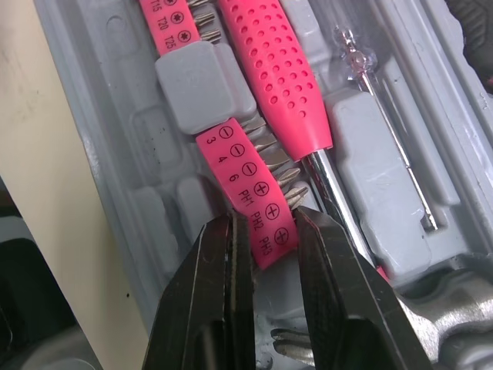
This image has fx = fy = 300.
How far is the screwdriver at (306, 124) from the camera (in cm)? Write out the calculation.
Real size ≈ 1.8 cm
Edges: (278, 138), (326, 116)
Apparent size = √((326 - 278)² + (138 - 116)²) = 53 px
Depth = focal length × real size / apparent size = 300 × 1.8 / 53 = 10.2 cm
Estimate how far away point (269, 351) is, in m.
0.106
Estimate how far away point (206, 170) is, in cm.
11.2
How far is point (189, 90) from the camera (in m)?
0.103
